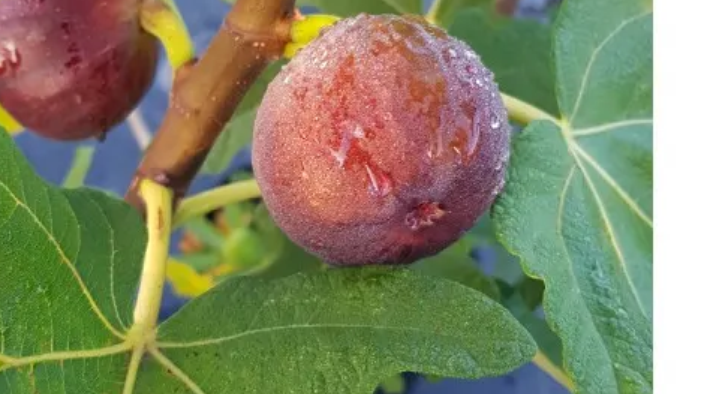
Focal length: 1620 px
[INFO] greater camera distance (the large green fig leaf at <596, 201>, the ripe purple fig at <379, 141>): the large green fig leaf
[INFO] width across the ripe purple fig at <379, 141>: 4.3 cm
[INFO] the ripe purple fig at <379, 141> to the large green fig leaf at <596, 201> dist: 7.3 cm
